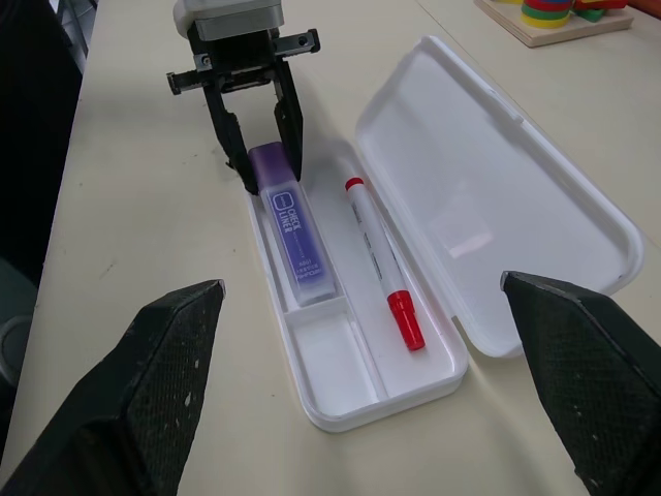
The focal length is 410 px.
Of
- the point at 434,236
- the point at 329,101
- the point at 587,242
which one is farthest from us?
the point at 329,101

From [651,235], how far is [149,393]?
337mm

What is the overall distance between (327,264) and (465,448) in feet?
0.407

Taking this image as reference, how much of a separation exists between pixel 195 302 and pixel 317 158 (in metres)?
0.246

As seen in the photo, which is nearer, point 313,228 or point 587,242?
point 587,242

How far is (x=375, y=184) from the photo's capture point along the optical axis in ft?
0.926

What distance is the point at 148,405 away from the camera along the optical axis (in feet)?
0.203

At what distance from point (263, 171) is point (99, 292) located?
13.0cm

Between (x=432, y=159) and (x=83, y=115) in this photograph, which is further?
(x=83, y=115)

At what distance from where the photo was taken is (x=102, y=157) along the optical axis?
33.1cm

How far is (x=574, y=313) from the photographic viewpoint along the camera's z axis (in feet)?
0.238

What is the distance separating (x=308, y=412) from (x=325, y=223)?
123 millimetres

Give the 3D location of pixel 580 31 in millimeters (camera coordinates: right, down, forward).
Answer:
(278, -238, 430)

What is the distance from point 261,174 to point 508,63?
0.309 meters

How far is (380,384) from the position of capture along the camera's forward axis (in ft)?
0.688

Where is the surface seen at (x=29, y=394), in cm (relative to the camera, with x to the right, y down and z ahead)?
(-16.0, 7.8, 21.5)

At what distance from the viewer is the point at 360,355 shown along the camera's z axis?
0.221 metres

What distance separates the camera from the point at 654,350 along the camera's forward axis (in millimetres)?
63

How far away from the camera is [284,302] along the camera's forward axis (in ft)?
0.797

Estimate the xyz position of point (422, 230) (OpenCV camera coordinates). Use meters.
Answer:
(0.061, -0.012, 0.253)

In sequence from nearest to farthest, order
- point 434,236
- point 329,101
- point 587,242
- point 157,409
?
1. point 157,409
2. point 587,242
3. point 434,236
4. point 329,101

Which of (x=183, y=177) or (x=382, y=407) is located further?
(x=183, y=177)

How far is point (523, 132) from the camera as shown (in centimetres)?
19.9
